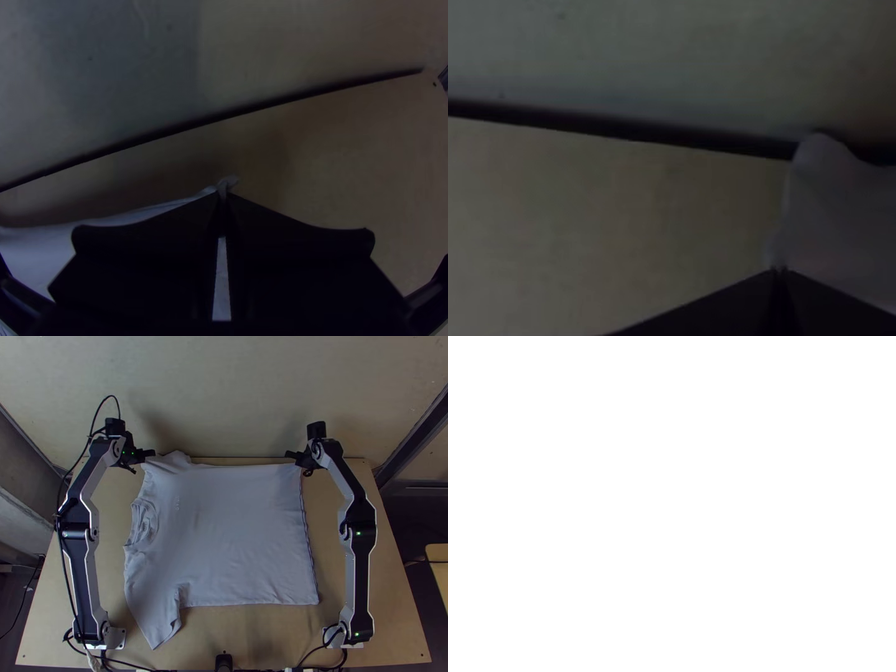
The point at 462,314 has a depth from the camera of 0.193 metres.
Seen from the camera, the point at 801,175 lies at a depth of 0.199 metres.
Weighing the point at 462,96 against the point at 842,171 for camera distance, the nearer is the point at 842,171.
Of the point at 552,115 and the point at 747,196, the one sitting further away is the point at 552,115.
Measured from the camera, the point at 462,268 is 0.203 metres away.
